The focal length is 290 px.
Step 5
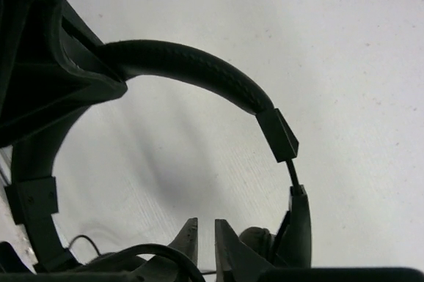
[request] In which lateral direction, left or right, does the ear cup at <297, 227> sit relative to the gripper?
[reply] right
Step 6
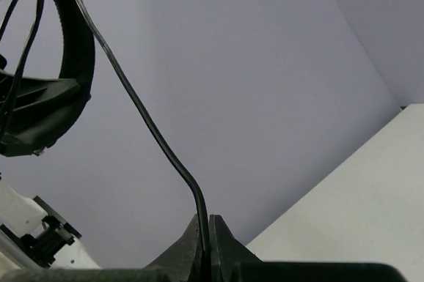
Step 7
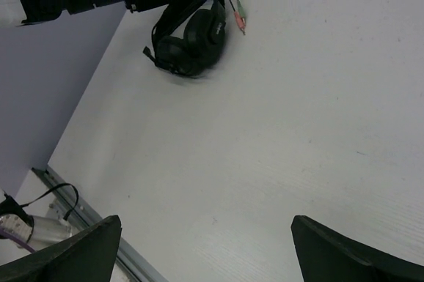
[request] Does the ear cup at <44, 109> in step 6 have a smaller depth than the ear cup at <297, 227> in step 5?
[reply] nope
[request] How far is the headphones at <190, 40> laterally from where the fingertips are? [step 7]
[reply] left: 24 mm
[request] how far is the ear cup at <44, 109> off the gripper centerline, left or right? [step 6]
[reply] left: 173 mm
